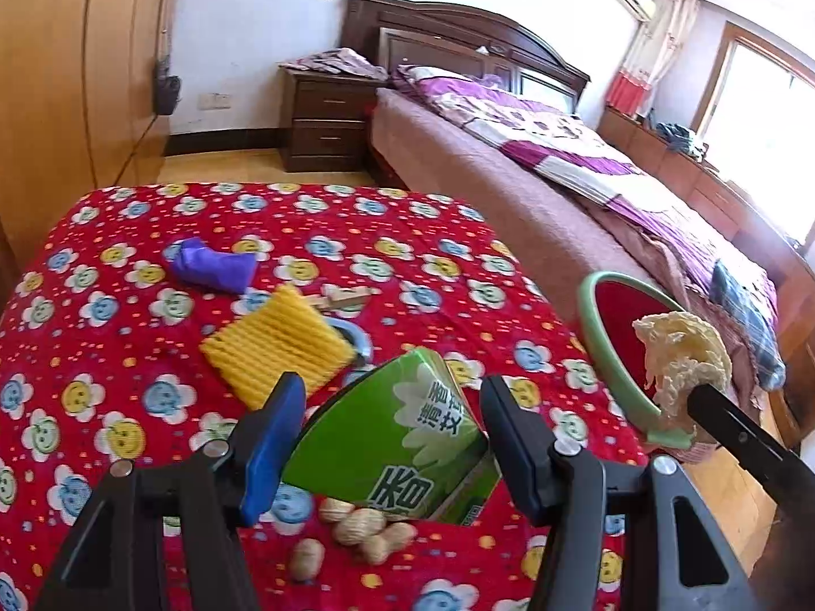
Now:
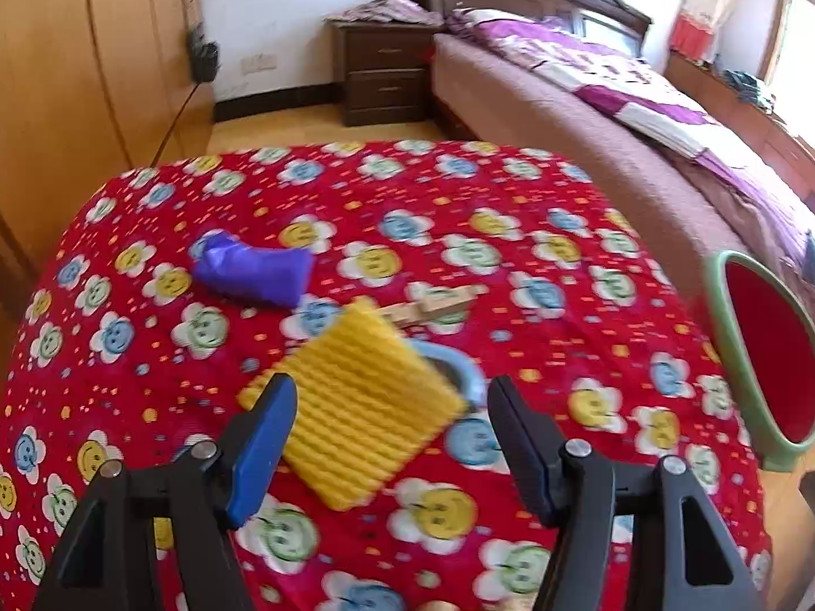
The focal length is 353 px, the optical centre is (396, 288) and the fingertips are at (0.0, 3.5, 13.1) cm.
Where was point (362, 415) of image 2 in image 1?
[285, 357]
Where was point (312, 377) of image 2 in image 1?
[252, 333]
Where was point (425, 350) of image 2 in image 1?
[331, 321]
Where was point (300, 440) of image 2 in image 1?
[242, 371]
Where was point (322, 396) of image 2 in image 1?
[258, 344]
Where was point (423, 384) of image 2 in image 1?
[327, 339]
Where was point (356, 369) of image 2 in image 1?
[282, 329]
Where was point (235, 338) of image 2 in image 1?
[198, 312]
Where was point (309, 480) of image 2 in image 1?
[246, 398]
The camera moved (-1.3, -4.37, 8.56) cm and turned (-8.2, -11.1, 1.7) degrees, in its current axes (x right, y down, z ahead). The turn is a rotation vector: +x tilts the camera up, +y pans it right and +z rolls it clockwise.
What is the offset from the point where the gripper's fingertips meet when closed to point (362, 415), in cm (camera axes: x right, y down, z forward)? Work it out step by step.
Match in image 1: (285, 357)
Lens distortion: small
Without the rotation = (285, 357) rotated by (8.2, 11.1, -1.7) degrees = (359, 306)
Parallax in y = 306 - 415 = -109 px
Pixels from centre = 306 - 288 = 18 px
Depth = (focal length · move down - pixels from centre · move ahead) / parallax = (353 · (-4.37) - 18 · 8.56) / (-109) = (-1542.61 - 154.08) / (-109) = -1696.69 / (-109) = 15.6 cm
Right of the camera ≈ -1.5 cm
Down from the camera ≈ 5.9 cm
Offset = (right, down, depth) - fingertips = (-1.5, 5.9, 15.6) - (0.0, 3.5, 13.1) = (-1.5, 2.4, 2.5) cm
Is that point where the fingertips would close? no
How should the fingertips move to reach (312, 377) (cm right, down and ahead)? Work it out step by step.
Match in image 1: (252, 333)
Lens distortion: small
Without the rotation = (252, 333) rotated by (8.2, 11.1, -1.7) degrees = (328, 284)
Parallax in y = 284 - 377 = -93 px
Pixels from centre = 284 - 288 = -4 px
Depth = (focal length · move down - pixels from centre · move ahead) / parallax = (353 · (-4.37) - (-4) · 8.56) / (-93) = (-1542.61 - (-34.24)) / (-93) = -1508.37 / (-93) = 16.2 cm
Right of the camera ≈ -4.0 cm
Down from the camera ≈ 4.3 cm
Offset = (right, down, depth) - fingertips = (-4.0, 4.3, 16.2) - (0.0, 3.5, 13.1) = (-4.0, 0.8, 3.1) cm
Is that point where the fingertips would close? no
